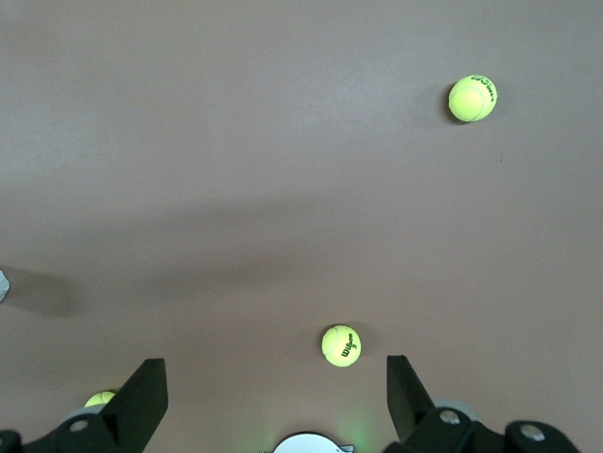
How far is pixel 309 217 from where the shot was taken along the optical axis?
0.64 m

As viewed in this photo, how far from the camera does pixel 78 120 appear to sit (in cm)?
61.0

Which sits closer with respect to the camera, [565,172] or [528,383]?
[565,172]

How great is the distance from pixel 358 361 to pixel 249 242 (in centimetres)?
30.3

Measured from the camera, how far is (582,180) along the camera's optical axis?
2.026 ft

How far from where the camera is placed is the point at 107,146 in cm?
61.9

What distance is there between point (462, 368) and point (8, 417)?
895 millimetres

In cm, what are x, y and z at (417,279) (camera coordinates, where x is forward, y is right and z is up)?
(66.4, 20.5, -9.5)

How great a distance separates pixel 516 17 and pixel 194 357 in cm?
78.6

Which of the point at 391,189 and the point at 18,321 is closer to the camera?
the point at 391,189

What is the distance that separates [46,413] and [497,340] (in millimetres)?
887

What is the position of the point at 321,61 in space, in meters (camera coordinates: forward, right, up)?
(0.583, 0.031, 0.257)

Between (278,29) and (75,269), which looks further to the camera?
(75,269)

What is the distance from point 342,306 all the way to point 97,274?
1.461ft

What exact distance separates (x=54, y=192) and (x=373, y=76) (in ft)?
1.86

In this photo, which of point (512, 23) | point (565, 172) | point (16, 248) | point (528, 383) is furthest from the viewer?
point (528, 383)

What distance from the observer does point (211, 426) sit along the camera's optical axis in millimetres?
742

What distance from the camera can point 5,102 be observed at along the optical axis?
604 mm

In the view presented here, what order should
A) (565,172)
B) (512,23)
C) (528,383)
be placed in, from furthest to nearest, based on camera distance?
(528,383) → (565,172) → (512,23)

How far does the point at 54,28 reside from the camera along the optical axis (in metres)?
0.58

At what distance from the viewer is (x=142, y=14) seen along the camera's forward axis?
0.57m

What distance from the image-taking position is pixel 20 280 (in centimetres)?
67.6

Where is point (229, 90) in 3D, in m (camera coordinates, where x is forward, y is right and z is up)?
(0.595, -0.115, 0.216)
